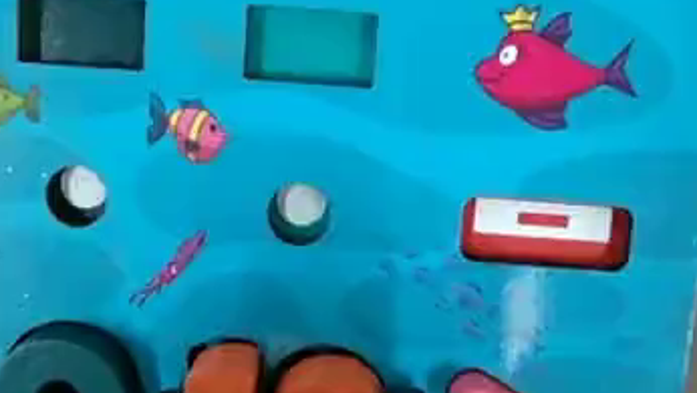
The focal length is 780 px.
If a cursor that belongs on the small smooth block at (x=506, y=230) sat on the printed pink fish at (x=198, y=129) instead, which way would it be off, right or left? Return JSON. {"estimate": "left"}
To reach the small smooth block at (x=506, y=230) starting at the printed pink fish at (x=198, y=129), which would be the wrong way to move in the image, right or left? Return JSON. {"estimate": "left"}
